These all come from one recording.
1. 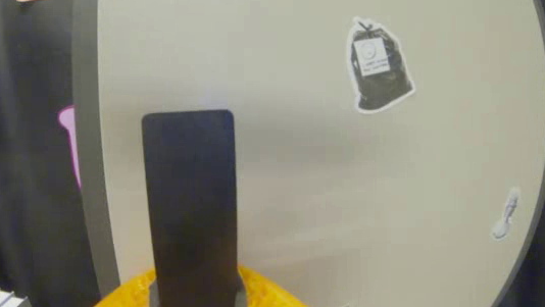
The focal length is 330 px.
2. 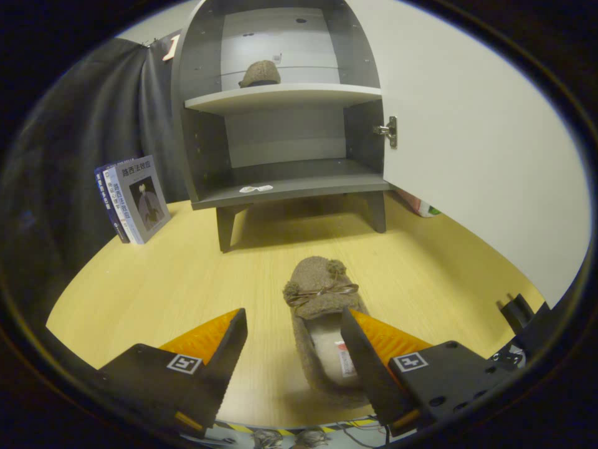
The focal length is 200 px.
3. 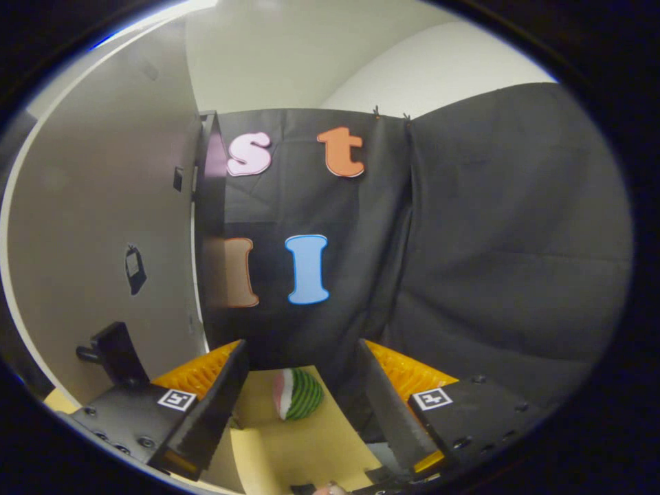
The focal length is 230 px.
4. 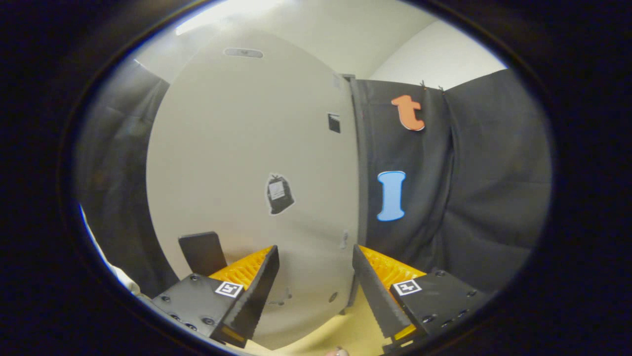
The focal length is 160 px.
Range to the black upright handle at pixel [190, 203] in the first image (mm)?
114 mm

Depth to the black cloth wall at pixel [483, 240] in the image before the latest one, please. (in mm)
609 mm

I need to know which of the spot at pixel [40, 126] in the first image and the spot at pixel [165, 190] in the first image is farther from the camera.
the spot at pixel [40, 126] in the first image

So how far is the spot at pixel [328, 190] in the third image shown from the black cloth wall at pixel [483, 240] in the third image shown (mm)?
616 mm

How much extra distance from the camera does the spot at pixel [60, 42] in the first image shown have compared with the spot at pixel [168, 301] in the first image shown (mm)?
550 mm

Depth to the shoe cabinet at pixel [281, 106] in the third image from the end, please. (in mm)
406 mm

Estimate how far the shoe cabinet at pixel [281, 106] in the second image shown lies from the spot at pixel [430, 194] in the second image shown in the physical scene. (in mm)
392 mm

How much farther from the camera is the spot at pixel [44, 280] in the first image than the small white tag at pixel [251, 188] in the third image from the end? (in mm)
333 mm

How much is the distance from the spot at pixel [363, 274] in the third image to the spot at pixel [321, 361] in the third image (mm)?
498 mm

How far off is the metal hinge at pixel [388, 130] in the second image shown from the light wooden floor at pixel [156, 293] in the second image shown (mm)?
509 mm

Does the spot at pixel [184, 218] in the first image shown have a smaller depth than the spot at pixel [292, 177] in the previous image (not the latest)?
yes

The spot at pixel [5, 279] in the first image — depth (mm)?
644 mm

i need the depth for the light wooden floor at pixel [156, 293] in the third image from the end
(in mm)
280 mm

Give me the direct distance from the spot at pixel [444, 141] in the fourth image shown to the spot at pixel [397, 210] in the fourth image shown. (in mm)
570 mm

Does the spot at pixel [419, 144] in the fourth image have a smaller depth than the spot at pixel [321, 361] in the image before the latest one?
yes

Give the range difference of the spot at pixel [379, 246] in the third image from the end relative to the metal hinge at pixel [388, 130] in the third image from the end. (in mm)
98 mm

